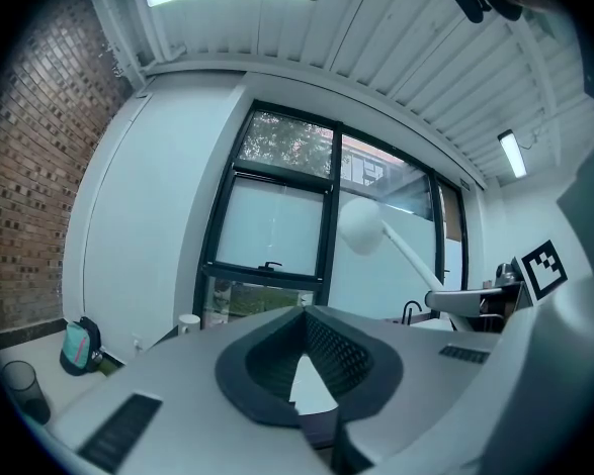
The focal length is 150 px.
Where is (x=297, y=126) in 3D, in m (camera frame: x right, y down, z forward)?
(-0.017, -1.411, 1.678)

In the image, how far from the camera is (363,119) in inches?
69.90

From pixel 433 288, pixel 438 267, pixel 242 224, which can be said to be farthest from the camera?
pixel 438 267

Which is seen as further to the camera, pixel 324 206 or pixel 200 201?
pixel 324 206

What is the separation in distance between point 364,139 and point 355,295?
7.098 ft

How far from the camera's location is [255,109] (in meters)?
1.602

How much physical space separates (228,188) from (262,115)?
113.9 cm

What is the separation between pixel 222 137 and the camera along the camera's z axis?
3.844 feet

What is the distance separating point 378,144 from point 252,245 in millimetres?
2377

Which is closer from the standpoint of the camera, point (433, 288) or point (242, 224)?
point (433, 288)

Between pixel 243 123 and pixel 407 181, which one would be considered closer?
pixel 243 123

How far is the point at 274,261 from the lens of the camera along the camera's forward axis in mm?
1392

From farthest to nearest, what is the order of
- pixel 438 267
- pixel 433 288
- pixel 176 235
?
pixel 438 267 > pixel 176 235 > pixel 433 288

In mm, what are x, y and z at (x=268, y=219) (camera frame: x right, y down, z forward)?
(-269, -167, 1431)

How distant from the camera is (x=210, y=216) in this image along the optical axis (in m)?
1.280

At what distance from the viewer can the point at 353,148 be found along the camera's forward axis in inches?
72.59

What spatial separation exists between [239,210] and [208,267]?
0.577 metres

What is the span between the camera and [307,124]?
1714 millimetres

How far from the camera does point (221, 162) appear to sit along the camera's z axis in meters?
1.272

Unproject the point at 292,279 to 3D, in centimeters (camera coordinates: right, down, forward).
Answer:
(-3.8, 38.1, 136.1)

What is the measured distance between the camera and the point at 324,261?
4.737ft

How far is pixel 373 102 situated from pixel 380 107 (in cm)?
13.8

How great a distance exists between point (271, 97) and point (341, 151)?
122.1cm
